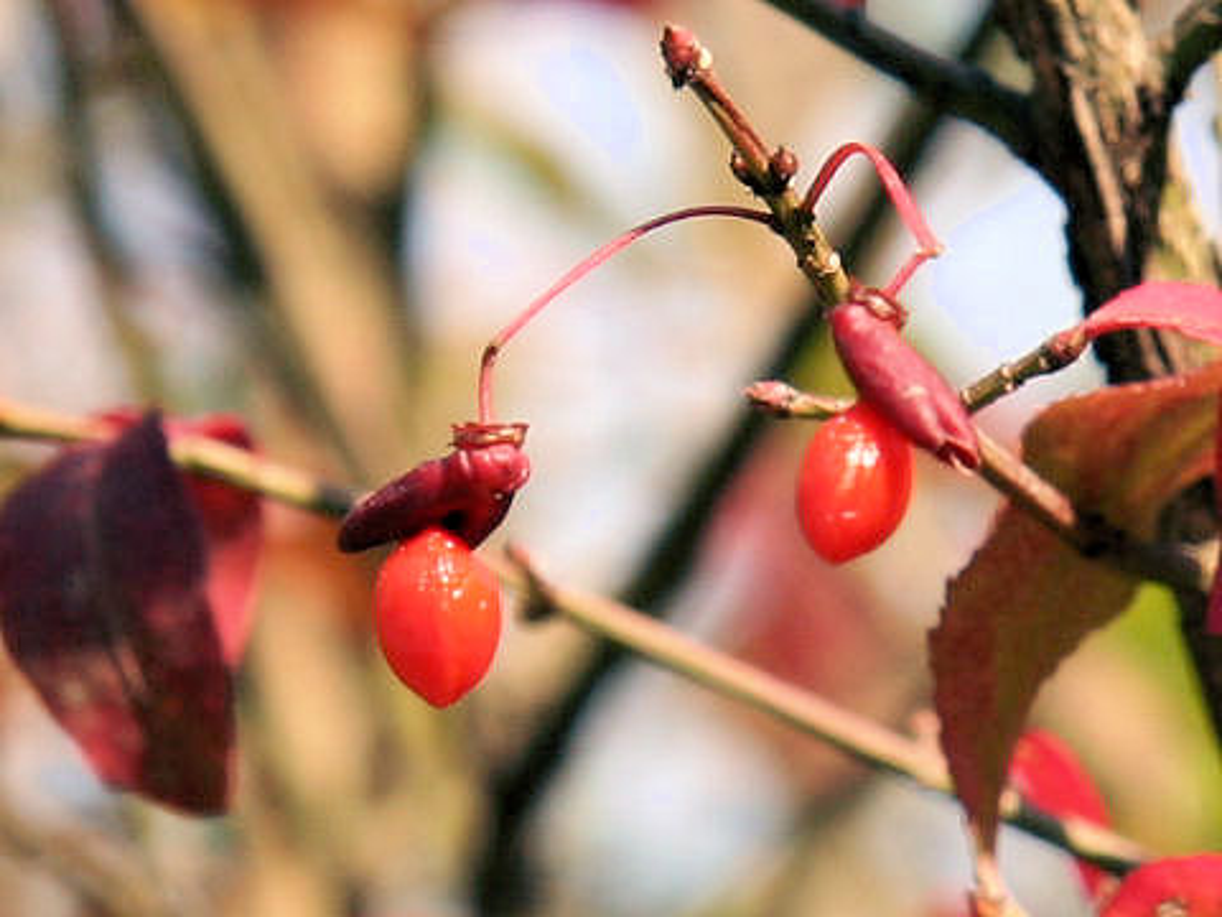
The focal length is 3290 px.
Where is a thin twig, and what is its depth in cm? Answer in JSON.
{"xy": [795, 709], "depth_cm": 16.2}
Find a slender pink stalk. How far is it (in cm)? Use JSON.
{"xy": [581, 273], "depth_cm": 13.8}
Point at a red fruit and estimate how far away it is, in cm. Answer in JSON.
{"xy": [436, 615], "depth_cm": 13.2}
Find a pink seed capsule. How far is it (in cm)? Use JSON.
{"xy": [446, 490], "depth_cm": 13.1}
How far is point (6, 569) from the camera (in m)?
0.159
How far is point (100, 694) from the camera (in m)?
0.157
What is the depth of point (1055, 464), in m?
0.146
